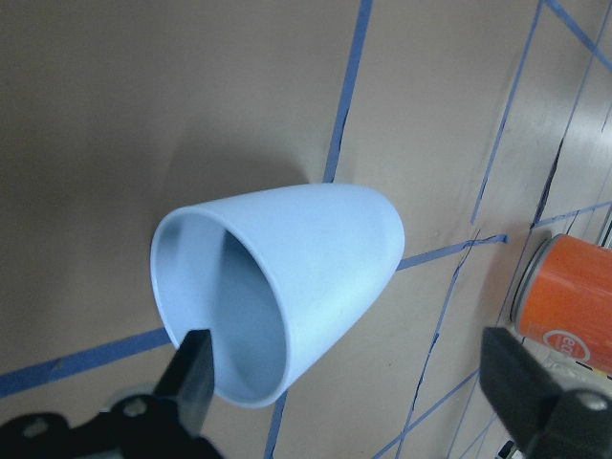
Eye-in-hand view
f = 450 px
Which is at less depth: pixel (x=191, y=72) or pixel (x=533, y=95)?
pixel (x=191, y=72)

i need the depth for pixel (x=187, y=90)
In cm, please. Roughly is fine.
approx. 18 centimeters

What is the distance between the camera and pixel (x=10, y=127) in cm? Roughly is fine.
approx. 14 centimeters

Which is further into the scene, pixel (x=78, y=136) or pixel (x=586, y=86)?
pixel (x=586, y=86)

how far is it pixel (x=78, y=136) to pixel (x=191, y=72)
In cm, please. Roughly is fine.
approx. 5 centimeters

If I'm looking through this camera, how far away is pixel (x=378, y=204) in cm? Roughly is fine.
approx. 22 centimeters

